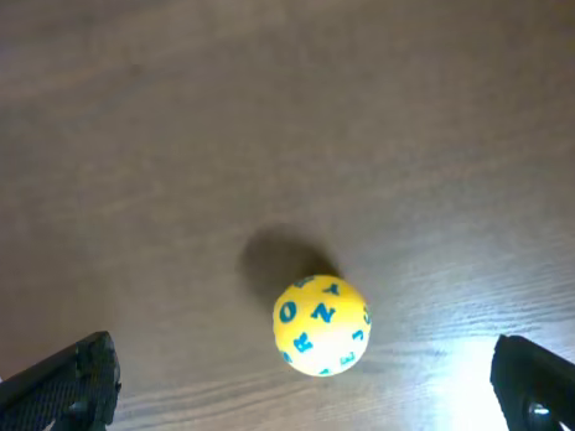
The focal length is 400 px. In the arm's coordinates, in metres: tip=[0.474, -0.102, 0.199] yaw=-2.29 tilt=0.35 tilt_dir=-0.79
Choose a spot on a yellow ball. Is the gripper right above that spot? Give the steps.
Yellow ball: pixel (322, 318)
Going straight down, the gripper lands at: (303, 232)
Gap right in the picture: about 0.011 m
Gap up in the picture: about -0.045 m
Picture right, in the arm's axes = (cos(yaw), sin(yaw)) = (cos(-2.29), sin(-2.29)) = (-0.659, -0.752)
Picture up, in the arm's axes = (-sin(yaw), cos(yaw)) = (0.752, -0.659)
Move = gap right * picture right + gap up * picture up = 0.011 * (-0.659, -0.752) + (-0.045) * (0.752, -0.659) = (-0.041, 0.021) m
New position = tip + move = (0.474, -0.102) + (-0.041, 0.021) = (0.433, -0.081) m
Distance to move = sqrt((-0.041)^2 + 0.021^2) = 0.046 m
Lined up (within 0.02 m)? 0.046 >= 0.02, so no
